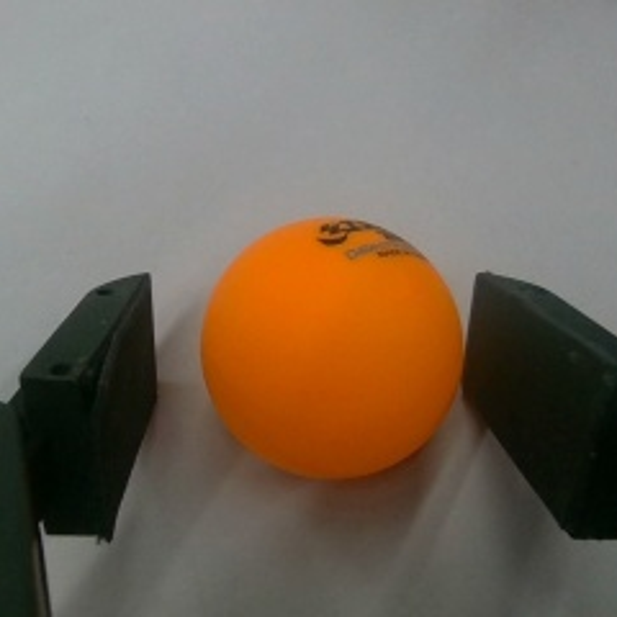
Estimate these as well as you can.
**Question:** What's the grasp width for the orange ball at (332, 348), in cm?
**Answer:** Approx. 3.7 centimeters.

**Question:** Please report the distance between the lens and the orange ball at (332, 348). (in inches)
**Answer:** Approx. 2.8 inches.

